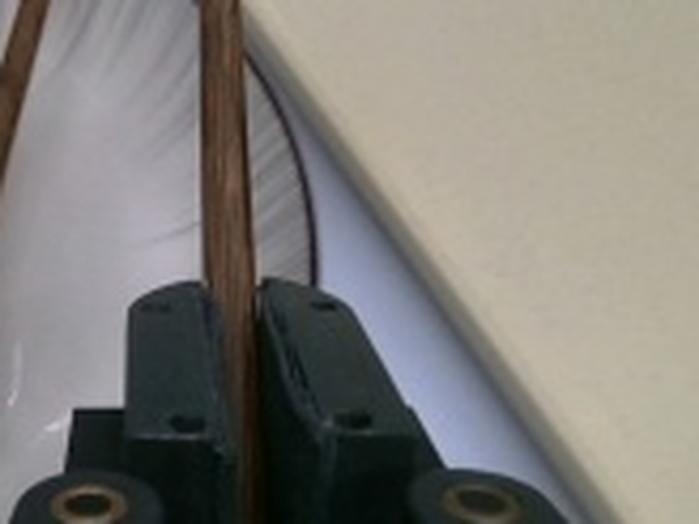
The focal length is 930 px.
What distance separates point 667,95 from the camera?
0.739ft

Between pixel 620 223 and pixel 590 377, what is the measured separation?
3.7cm

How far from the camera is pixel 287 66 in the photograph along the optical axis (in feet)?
0.65

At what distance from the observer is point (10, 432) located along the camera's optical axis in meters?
0.15

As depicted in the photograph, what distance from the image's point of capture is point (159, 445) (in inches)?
2.92

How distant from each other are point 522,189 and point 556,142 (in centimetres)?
1.6

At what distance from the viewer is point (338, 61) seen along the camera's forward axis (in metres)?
0.21

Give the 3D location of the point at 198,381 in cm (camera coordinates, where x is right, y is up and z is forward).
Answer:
(-1.4, -1.1, 8.3)

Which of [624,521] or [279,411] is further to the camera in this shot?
[624,521]

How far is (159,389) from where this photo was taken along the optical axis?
0.08 metres

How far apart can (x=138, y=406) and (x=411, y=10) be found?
167 millimetres

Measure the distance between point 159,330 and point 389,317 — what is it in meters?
0.09

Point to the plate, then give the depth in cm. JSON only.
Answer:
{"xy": [129, 155], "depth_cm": 17.7}

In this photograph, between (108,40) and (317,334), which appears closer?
(317,334)

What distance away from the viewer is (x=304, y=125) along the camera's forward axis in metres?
0.20

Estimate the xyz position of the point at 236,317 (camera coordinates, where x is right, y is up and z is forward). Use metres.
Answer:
(-0.012, -0.006, 0.101)

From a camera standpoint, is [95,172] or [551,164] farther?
[551,164]

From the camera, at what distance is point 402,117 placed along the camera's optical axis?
0.21 meters
